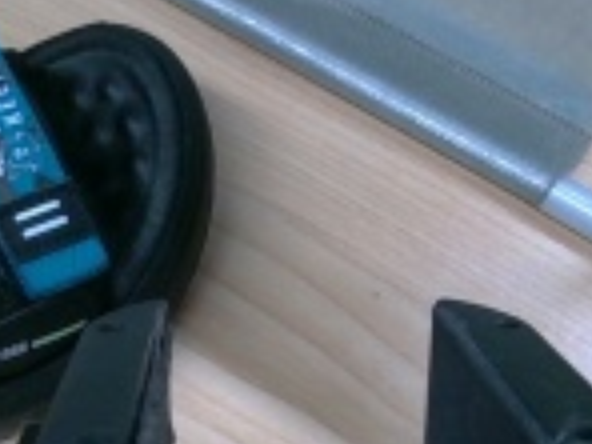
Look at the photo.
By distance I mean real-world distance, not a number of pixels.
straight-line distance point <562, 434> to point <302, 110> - 188 millimeters
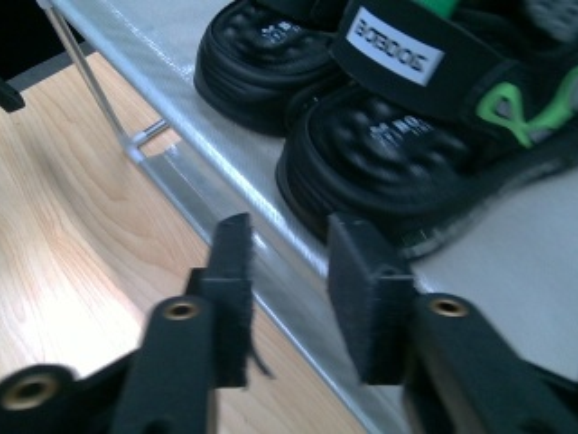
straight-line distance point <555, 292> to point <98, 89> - 349 millimeters
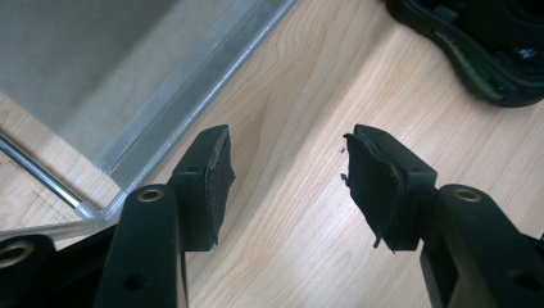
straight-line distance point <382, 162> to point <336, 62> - 185 millimeters
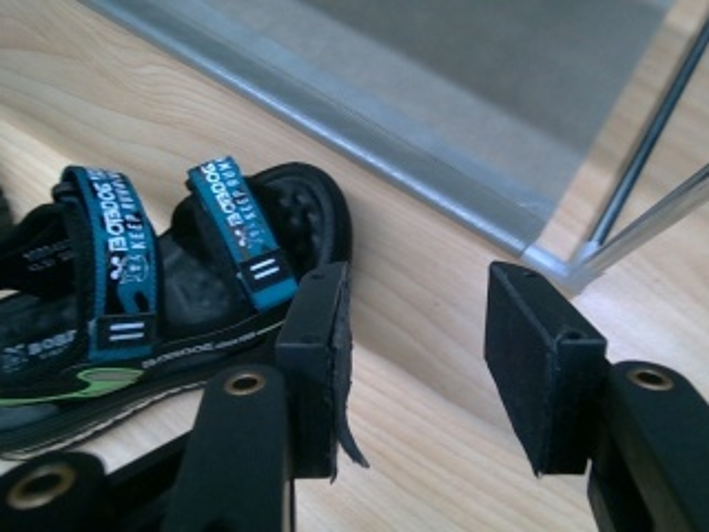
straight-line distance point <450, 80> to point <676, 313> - 183 millimeters
